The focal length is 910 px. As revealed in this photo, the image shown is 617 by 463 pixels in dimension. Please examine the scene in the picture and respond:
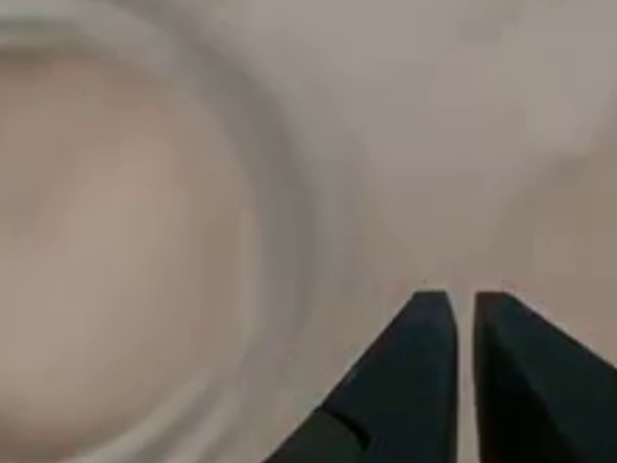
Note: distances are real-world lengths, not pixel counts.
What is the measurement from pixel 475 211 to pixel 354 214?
0.100 ft

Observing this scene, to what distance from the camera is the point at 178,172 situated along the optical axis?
0.753ft

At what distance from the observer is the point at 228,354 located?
231 mm

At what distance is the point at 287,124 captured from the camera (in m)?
0.226

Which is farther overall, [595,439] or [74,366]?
[74,366]

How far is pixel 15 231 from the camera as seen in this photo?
0.231 metres

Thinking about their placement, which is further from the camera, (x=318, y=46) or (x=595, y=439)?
(x=318, y=46)

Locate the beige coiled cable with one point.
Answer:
(4, 211)

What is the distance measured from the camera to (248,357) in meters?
0.231

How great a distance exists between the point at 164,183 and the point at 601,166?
11.1 centimetres

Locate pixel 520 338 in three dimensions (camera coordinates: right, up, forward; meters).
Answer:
(0.021, -0.011, 0.091)

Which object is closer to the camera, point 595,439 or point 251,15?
point 595,439

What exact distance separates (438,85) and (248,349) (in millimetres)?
82

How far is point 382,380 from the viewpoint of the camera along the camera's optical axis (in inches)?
3.19

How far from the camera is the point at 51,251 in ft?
0.757

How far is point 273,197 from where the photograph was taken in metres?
0.229

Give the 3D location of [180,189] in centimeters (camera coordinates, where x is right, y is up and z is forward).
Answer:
(-3.1, 1.1, 23.0)

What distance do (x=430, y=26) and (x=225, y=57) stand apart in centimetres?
5.2
